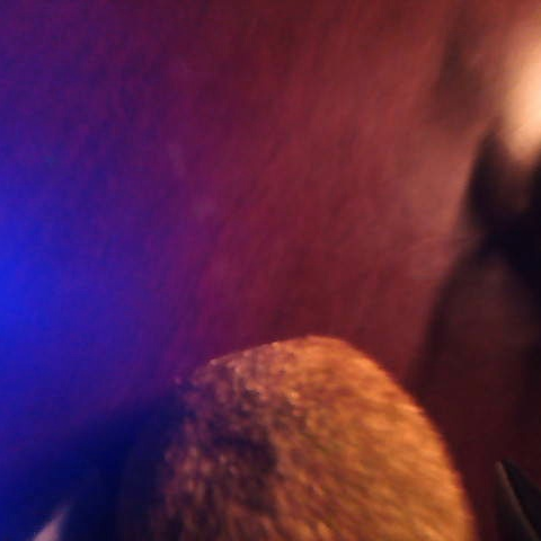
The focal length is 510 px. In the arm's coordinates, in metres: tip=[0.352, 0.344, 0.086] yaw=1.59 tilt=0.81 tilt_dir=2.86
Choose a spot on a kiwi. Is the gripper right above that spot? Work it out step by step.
Kiwi: pixel (307, 445)
Where the gripper would land: (298, 468)
Offset right in the image ≈ 0.002 m
Offset up in the image ≈ 0.004 m
Image right, in the arm's axes = (cos(yaw), sin(yaw)) = (cos(1.59), sin(1.59)) = (-0.019, 1.000)
Image up, in the arm's axes = (-sin(yaw), cos(yaw)) = (-1.000, -0.019)
Move = offset right × image right + offset up × image up = 0.002 × (-0.019, 1.000) + 0.004 × (-1.000, -0.019) = (-0.004, 0.002) m
Goal = tip + move = (0.352, 0.344) + (-0.004, 0.002) = (0.348, 0.346) m
Distance to move = √((-0.004)² + 0.002²) = 0.004 m
Lined up (within 0.02 m)? 0.004 < 0.02, so yes
